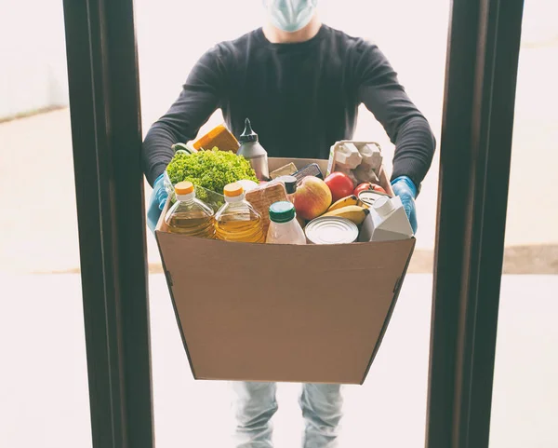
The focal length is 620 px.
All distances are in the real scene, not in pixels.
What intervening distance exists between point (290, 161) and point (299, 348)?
0.40m

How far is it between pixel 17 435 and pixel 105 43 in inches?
39.5

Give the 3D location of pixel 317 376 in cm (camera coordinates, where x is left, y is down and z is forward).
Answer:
(-7, 27, 112)

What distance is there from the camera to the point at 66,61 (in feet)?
3.91

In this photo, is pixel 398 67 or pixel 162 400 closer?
pixel 398 67

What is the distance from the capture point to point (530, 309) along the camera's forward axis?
4.82 feet

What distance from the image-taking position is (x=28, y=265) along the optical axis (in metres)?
1.54

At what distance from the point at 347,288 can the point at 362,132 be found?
1.69 ft

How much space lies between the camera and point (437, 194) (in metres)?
1.27

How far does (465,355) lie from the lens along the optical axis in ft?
4.33

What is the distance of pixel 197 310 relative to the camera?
41.4 inches

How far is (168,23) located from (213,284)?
1.92 feet

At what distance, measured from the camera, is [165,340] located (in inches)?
65.9

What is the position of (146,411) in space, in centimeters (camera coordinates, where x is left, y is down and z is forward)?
(30, 42, 139)

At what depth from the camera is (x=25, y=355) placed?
1.53m

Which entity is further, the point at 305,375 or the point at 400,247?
the point at 305,375

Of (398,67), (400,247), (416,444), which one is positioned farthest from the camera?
(416,444)

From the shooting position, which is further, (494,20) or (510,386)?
(510,386)

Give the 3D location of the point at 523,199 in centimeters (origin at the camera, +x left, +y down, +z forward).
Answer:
(-55, -5, 140)

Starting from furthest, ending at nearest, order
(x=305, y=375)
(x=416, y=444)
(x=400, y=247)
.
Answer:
1. (x=416, y=444)
2. (x=305, y=375)
3. (x=400, y=247)

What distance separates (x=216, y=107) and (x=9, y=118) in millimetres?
459

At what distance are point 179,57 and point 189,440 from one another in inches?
37.5

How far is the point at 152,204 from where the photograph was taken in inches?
47.7
